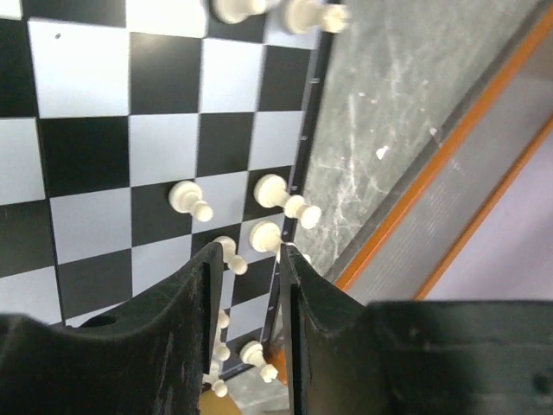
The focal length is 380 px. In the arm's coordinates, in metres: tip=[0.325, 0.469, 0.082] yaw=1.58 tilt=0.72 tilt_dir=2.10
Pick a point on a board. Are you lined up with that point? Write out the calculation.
Board: pixel (73, 104)
Where the gripper would land if lowered straight down: (208, 216)
Error right in the picture: about -0.040 m
Error up in the picture: about 0.055 m
Picture right, in the arm's axes = (cos(yaw), sin(yaw)) = (cos(1.58), sin(1.58)) = (-0.009, 1.000)
Picture up, in the arm's axes = (-sin(yaw), cos(yaw)) = (-1.000, -0.009)
Move = error right * picture right + error up * picture up = -0.040 * (-0.009, 1.000) + 0.055 * (-1.000, -0.009) = (-0.055, -0.040) m
New position = tip + move = (0.325, 0.469) + (-0.055, -0.040) = (0.270, 0.429) m
Length of the move = sqrt((-0.055)^2 + (-0.040)^2) = 0.068 m
Lined up (within 0.02 m)? 0.068 >= 0.02, so no
